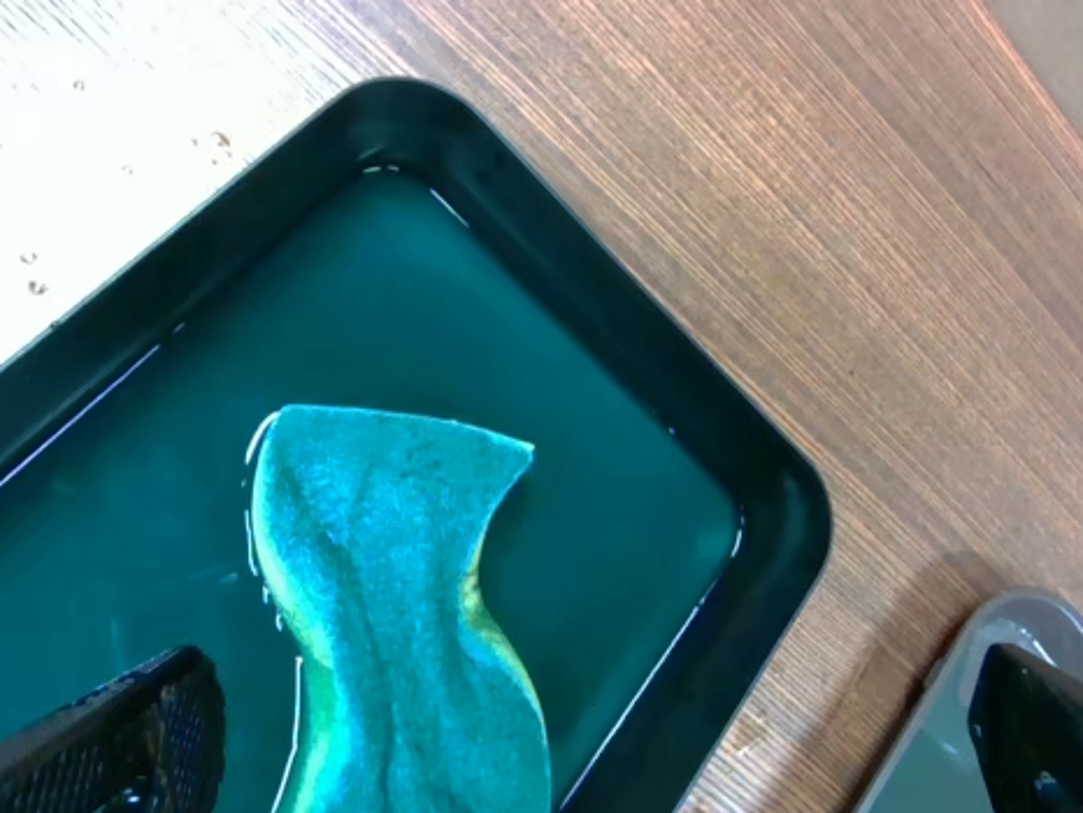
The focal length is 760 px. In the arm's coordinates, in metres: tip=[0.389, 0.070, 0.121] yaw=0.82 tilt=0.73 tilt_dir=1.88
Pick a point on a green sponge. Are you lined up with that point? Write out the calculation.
Green sponge: at (382, 484)
Spot straight below the gripper: (429, 616)
Offset right in the image ≈ -0.013 m
Offset up in the image ≈ 0.032 m
Image right, in the arm's axes = (cos(yaw), sin(yaw)) = (cos(0.82), sin(0.82)) = (0.682, 0.731)
Image up, in the arm's axes = (-sin(yaw), cos(yaw)) = (-0.731, 0.682)
Move = offset right × image right + offset up × image up = -0.013 × (0.682, 0.731) + 0.032 × (-0.731, 0.682) = (-0.032, 0.012) m
Target = tip + move = (0.389, 0.070) + (-0.032, 0.012) = (0.357, 0.082) m
Distance to move = √((-0.032)² + 0.012²) = 0.034 m
Lined up (within 0.02 m)? 0.034 ≥ 0.02, so no
